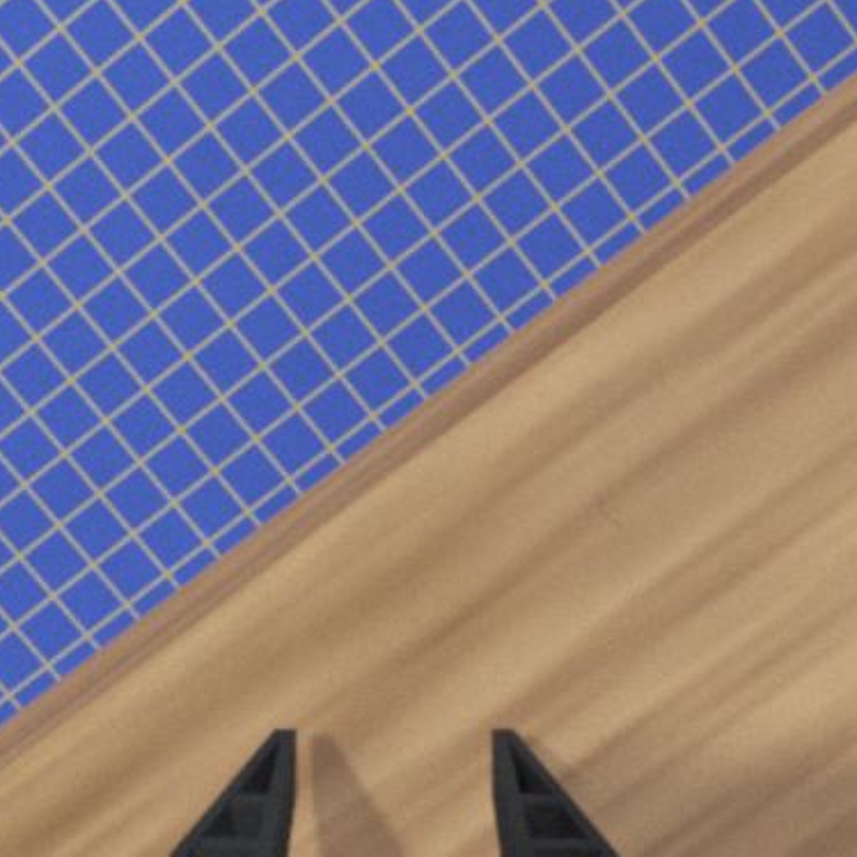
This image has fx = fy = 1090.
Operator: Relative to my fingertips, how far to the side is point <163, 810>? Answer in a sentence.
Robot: To line the gripper up with point <163, 810>, it needs to move 3.0 centimetres left.
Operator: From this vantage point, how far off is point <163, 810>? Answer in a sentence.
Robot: Point <163, 810> appears at a camera distance of 14.2 centimetres.
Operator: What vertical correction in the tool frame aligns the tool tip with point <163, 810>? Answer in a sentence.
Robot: In the eye-in-hand camera, the up/down gap between the gripper's aim and point <163, 810> is 1.3 centimetres down.
